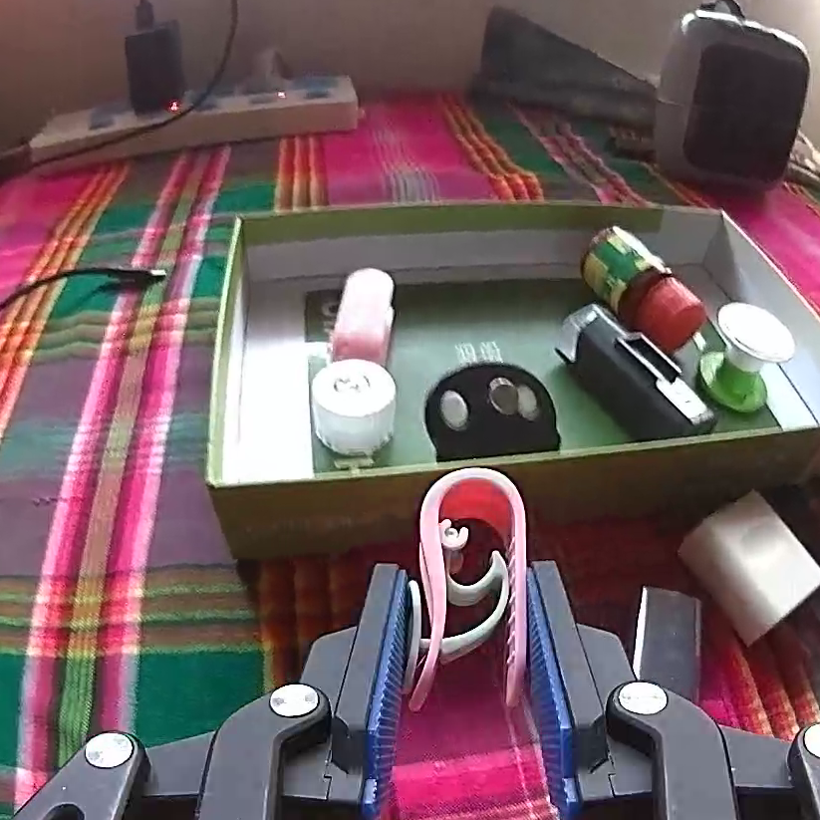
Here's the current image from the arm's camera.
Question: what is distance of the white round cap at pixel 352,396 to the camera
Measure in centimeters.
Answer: ~19.4 centimeters

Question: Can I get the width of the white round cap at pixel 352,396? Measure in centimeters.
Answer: ~2.6 centimeters

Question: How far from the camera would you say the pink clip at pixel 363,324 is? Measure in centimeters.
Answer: ~21.3 centimeters

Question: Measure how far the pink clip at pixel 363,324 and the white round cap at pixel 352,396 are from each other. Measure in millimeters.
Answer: ~32 millimeters

